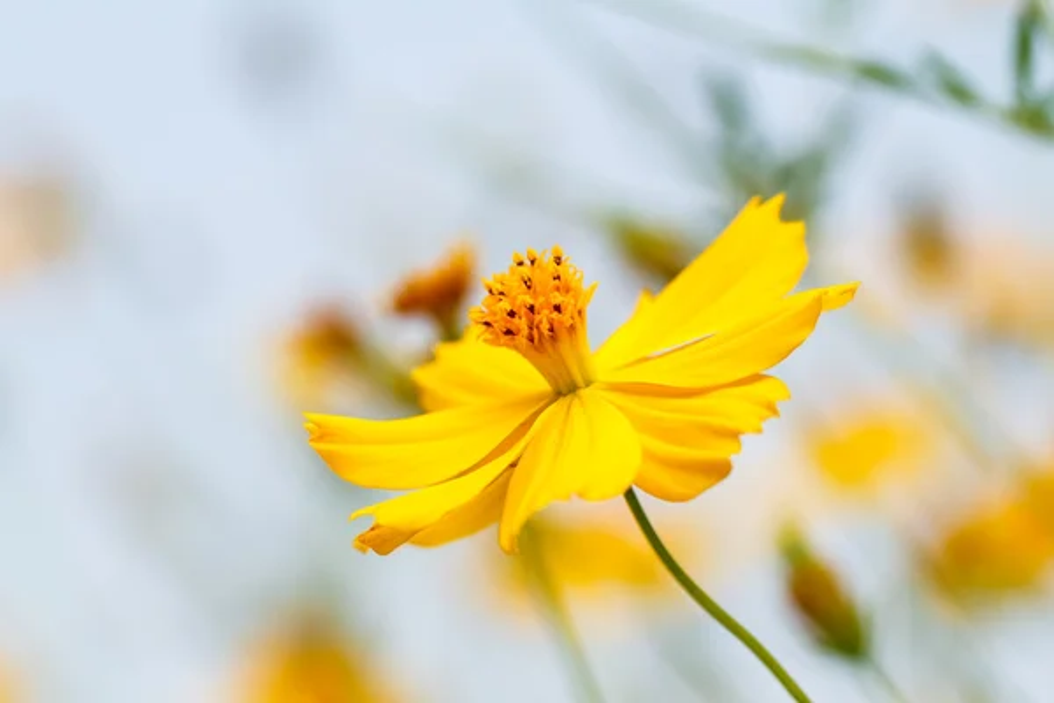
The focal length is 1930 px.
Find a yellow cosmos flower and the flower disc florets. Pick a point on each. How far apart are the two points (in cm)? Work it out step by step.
Yellow cosmos flower: at (587, 398), depth ~ 19.0 cm
Flower disc florets: at (540, 315), depth ~ 19.7 cm
Offset across the image ~ 0.9 cm
Depth offset = 19.7 - 19.0 = 0.7 cm
Straight-line distance = sqrt(offset across the image**2 + depth offset**2) = sqrt(0.9**2 + 0.7**2) = 1.1 cm
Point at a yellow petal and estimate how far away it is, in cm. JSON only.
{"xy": [736, 345], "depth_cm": 17.7}
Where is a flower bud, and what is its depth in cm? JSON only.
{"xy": [822, 600], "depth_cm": 21.6}
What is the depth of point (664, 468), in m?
0.168
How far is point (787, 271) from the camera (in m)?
0.181
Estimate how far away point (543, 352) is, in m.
0.196
